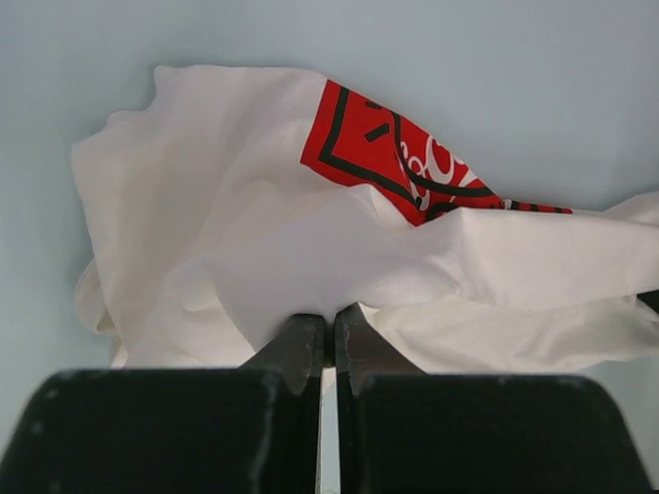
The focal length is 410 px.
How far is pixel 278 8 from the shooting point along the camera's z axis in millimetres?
277

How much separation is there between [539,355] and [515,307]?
0.082 m

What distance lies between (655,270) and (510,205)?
0.538ft

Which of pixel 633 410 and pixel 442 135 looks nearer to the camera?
pixel 442 135

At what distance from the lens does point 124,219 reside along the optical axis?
0.827ft

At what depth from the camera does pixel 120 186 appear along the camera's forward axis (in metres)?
0.246

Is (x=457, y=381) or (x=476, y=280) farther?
(x=476, y=280)

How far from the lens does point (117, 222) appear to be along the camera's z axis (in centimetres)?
25.0

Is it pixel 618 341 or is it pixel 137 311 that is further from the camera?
pixel 618 341

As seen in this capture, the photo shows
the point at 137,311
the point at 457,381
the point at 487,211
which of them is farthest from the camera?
the point at 487,211

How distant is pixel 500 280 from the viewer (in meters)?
0.321

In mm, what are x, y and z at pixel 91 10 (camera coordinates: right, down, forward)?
(-150, -149, 253)

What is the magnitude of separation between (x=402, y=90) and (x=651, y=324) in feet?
1.159

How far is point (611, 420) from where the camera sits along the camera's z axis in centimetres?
2.9

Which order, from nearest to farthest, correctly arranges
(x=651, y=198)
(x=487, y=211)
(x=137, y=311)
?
(x=137, y=311), (x=487, y=211), (x=651, y=198)

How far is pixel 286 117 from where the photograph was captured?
26.9 centimetres

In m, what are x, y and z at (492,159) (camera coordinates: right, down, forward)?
(0.135, -0.072, 0.332)

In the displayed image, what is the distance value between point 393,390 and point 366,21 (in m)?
0.315

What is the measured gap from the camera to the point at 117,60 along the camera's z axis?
26.0 cm

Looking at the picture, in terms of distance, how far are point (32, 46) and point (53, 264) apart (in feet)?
0.452

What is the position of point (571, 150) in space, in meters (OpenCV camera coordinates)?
(0.213, -0.085, 0.349)

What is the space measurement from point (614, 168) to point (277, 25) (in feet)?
1.049

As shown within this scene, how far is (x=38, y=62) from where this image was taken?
0.824 feet
